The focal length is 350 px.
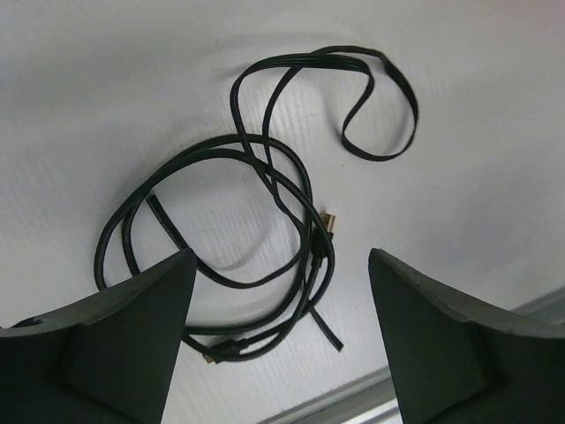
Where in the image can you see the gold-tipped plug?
[328, 219]

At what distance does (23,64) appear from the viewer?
0.602 ft

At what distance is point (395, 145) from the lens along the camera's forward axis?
0.826 feet

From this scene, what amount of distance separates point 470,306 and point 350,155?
0.565 feet

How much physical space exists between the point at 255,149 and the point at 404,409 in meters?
0.168

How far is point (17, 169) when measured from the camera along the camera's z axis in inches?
7.68

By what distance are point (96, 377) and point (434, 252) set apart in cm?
26.9

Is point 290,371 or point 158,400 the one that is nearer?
point 158,400

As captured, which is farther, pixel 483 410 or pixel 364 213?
pixel 364 213

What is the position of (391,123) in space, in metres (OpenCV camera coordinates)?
(0.076, -0.067, 0.246)

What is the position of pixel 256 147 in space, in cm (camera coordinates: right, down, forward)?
(-1.8, -4.5, 22.6)

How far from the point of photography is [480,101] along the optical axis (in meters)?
0.260

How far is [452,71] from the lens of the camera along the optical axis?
248mm

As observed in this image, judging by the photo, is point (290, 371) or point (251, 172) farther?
point (290, 371)

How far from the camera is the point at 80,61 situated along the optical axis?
0.190 metres

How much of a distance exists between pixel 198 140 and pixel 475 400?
193 millimetres

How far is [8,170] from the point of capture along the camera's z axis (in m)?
0.194

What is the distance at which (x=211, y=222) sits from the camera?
0.232m
